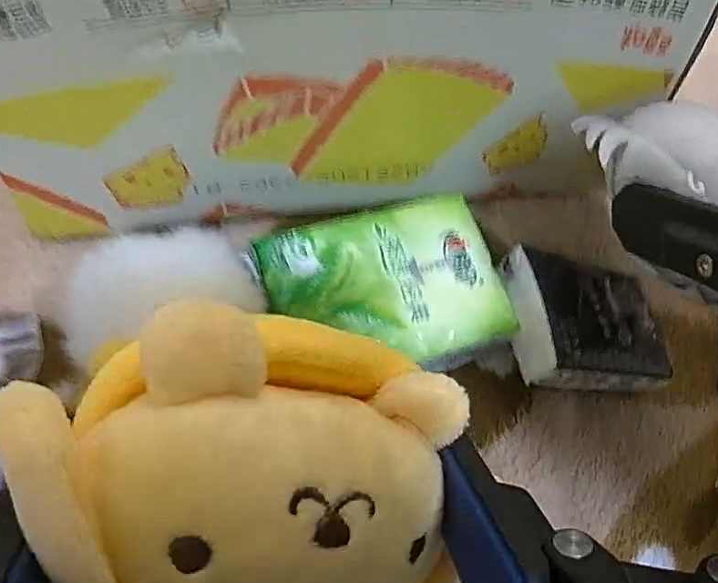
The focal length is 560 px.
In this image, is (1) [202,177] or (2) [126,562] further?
(1) [202,177]

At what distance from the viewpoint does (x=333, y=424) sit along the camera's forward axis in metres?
0.092

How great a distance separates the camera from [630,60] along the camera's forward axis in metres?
0.168

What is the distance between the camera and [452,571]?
10.8 centimetres

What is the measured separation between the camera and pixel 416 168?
20.0 cm

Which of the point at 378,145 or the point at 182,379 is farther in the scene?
the point at 378,145

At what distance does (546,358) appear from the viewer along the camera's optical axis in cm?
17.3

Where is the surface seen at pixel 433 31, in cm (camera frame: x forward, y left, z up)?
(14.5, -2.3, 7.2)

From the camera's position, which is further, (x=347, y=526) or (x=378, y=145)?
(x=378, y=145)

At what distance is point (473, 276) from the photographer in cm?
17.7

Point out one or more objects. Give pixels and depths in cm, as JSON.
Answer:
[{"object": "green tissue pack", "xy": [390, 276], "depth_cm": 17.3}, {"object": "white fluffy toy", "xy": [162, 276], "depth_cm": 14.1}, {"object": "yellow plush dog", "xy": [244, 495], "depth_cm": 7.9}]

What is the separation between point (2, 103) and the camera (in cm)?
12.9

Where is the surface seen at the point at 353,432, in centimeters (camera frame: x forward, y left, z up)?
(9.3, 0.1, -2.4)

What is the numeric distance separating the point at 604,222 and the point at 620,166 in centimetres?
9.8

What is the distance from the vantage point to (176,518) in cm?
7.5

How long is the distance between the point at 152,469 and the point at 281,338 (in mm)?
32

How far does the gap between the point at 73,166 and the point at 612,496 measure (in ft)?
0.713

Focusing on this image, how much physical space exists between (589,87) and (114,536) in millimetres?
191
